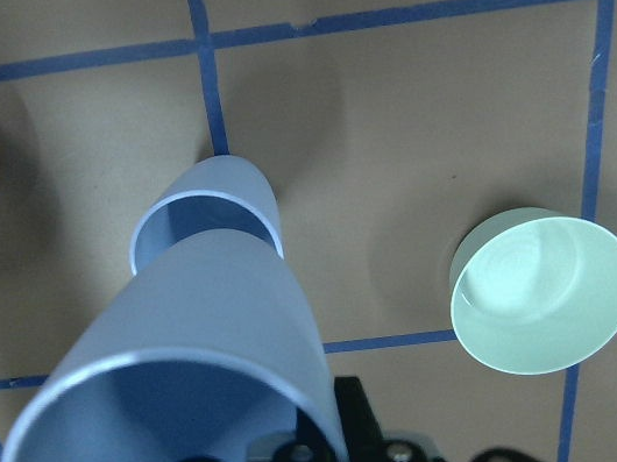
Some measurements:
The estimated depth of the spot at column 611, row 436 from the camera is 47.3 cm.
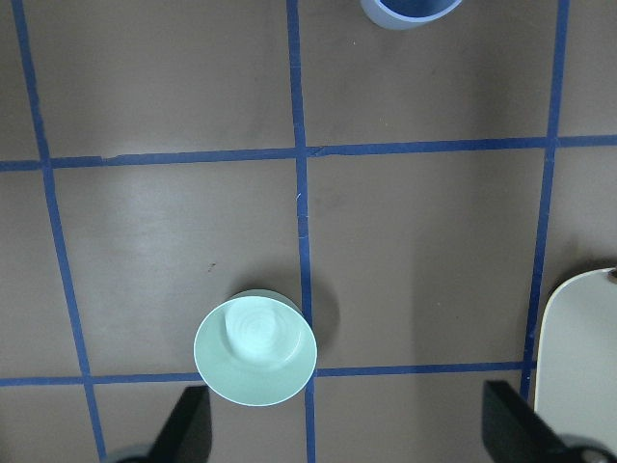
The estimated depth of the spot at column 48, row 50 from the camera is 40.2 cm.
